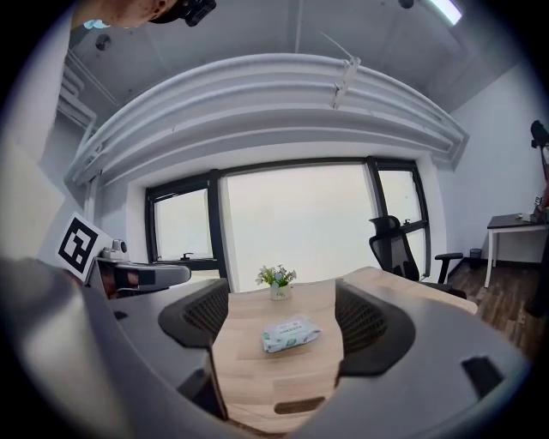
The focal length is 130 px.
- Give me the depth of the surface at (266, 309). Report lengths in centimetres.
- 57.4 centimetres
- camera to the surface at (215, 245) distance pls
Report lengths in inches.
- 42.5 inches
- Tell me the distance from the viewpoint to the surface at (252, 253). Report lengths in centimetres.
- 117.5 centimetres
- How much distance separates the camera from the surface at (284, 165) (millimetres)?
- 1207 millimetres
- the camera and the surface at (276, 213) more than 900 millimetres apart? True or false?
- true
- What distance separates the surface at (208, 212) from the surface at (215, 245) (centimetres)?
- 31.0 centimetres
